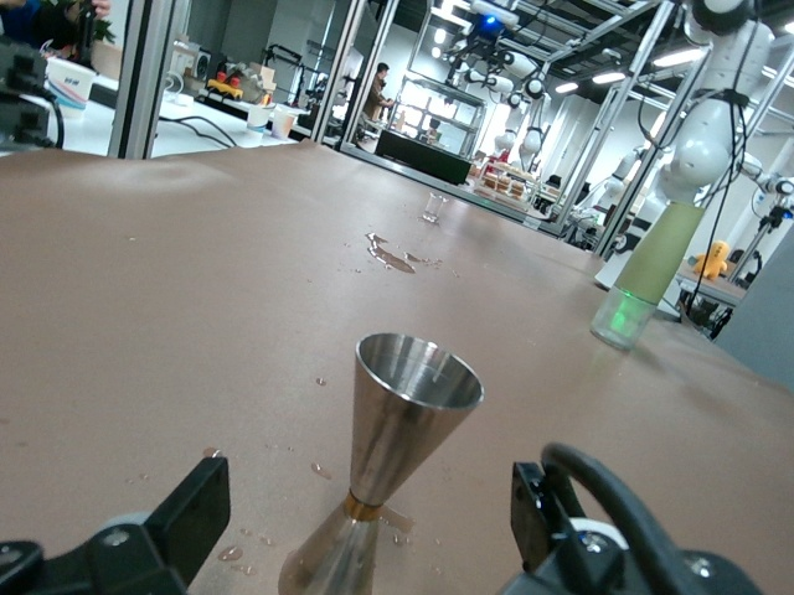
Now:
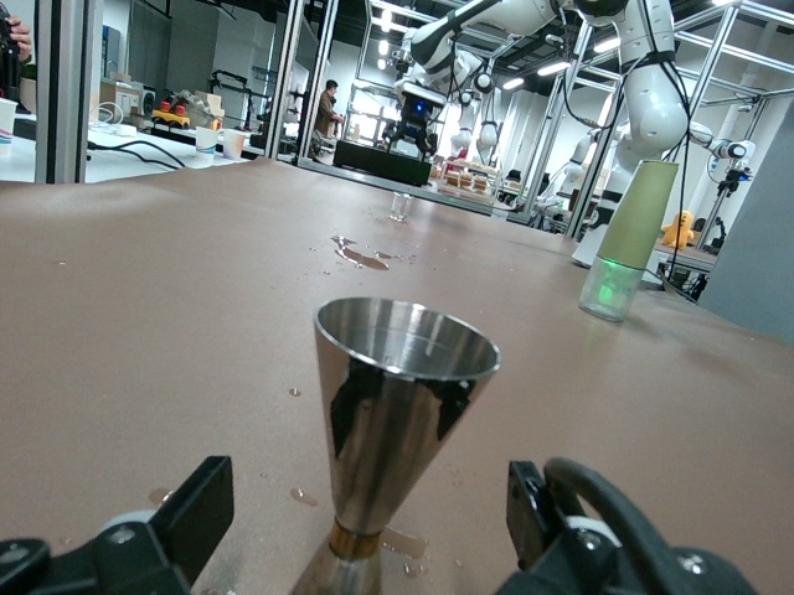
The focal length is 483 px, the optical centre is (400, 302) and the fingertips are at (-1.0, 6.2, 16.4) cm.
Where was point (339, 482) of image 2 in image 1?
[355, 463]
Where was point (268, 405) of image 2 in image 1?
[298, 391]
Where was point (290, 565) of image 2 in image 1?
[307, 522]
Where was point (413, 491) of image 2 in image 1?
[409, 480]
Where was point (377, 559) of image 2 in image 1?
[375, 525]
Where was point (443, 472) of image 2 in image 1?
[436, 467]
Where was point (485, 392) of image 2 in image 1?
[473, 415]
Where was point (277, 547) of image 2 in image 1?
[297, 506]
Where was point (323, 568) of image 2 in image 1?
[336, 524]
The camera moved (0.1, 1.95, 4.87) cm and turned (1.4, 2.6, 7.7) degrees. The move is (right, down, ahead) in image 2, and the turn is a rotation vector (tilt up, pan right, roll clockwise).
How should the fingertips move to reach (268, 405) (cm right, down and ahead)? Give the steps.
Match in image 1: (298, 391)
Lens distortion: small
Corrected for the turn = (298, 391) rotated by (-1.4, -2.6, -7.7) degrees = (288, 419)
Parallax in x = 288 - 268 = 20 px
Pixels from centre = 288 - 400 = -112 px
Depth = (focal length × move right - pixels from centre × move ahead) / parallax = (483 × 0.1 - (-112) × 4.87) / 20 = (48.3 - (-545.44)) / 20 = 593.74 / 20 = 29.7 cm
Right of the camera = (x - centre x) × depth / focal length = (268 - 400) × 29.7 / 483 = -8.1 cm
Down from the camera = (y - centre y) × depth / focal length = (405 - 302) × 29.7 / 483 = 6.3 cm
From the fingertips = (right, down, depth) - fingertips = (-8.1, 6.3, 29.7) - (-1.0, 6.2, 16.4) = (-7.1, 0.1, 13.3) cm
Between the fingers? no
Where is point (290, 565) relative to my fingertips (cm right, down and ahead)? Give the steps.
Match in image 1: (307, 522)
Lens distortion: small
Corrected for the turn = (307, 522) rotated by (-1.4, -2.6, -7.7) degrees = (315, 551)
Parallax in x = 315 - 290 = 25 px
Pixels from centre = 315 - 400 = -85 px
Depth = (focal length × move right - pixels from centre × move ahead) / parallax = (483 × 0.1 - (-85) × 4.87) / 25 = (48.3 - (-413.95)) / 25 = 462.25 / 25 = 18.5 cm
Right of the camera ≈ -4.3 cm
Down from the camera ≈ 10.2 cm
From the fingertips = (right, down, depth) - fingertips = (-4.3, 10.2, 18.5) - (-1.0, 6.2, 16.4) = (-3.3, 4.0, 2.1) cm
Between the fingers? no
